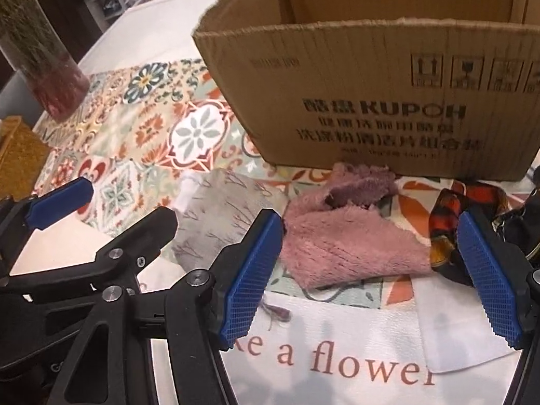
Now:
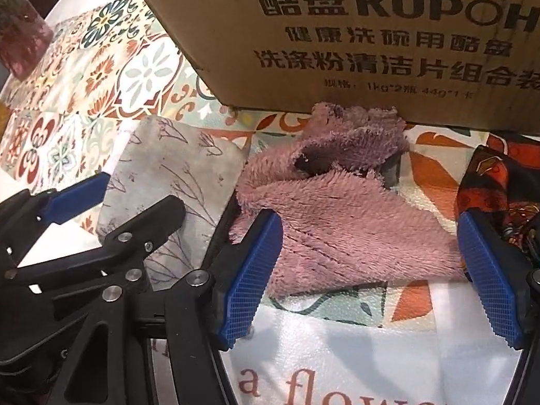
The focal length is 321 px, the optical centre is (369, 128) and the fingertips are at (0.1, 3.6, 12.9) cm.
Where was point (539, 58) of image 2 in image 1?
[472, 132]
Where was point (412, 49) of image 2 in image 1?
[394, 131]
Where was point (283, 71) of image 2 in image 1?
[315, 142]
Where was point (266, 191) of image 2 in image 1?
[305, 218]
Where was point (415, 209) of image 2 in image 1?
[400, 229]
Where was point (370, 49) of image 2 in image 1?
[370, 130]
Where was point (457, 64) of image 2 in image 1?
[422, 138]
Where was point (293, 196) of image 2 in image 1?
[323, 220]
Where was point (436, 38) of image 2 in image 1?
[408, 125]
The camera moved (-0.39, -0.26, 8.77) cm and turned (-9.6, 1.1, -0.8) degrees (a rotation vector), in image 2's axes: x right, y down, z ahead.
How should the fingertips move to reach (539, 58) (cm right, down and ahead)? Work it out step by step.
In image 1: (472, 132)
Lens distortion: too large to triangulate
Depth by eye ≈ 11.1 cm
Right of the camera ≈ 6.7 cm
Down from the camera ≈ -2.8 cm
Offset = (right, down, depth) - fingertips = (6.7, -2.8, 11.1) - (0.1, 3.6, 12.9) = (6.6, -6.4, -1.8) cm
Is that point where the fingertips would close? no
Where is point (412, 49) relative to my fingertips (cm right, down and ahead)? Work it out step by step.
In image 1: (394, 131)
Lens distortion: small
Without the rotation = (394, 131) rotated by (9.6, -1.1, 0.8) degrees = (388, 77)
Disparity in y = 77 - 49 = 28 px
Pixels from centre = 77 - 128 = -51 px
Depth = (focal length × move down - pixels from centre × move ahead) / disparity = (321 × (-0.26) - (-51) × 8.77) / 28 = (-83.46 - (-447.27)) / 28 = 363.81 / 28 = 13.0 cm
Right of the camera = (x - centre x) × depth / focal length = (412 - 369) × 13.0 / 321 = 1.7 cm
Down from the camera = (y - centre y) × depth / focal length = (49 - 128) × 13.0 / 321 = -3.2 cm
Offset = (right, down, depth) - fingertips = (1.7, -3.2, 13.0) - (0.1, 3.6, 12.9) = (1.6, -6.8, 0.1) cm
Is that point where the fingertips would close? no
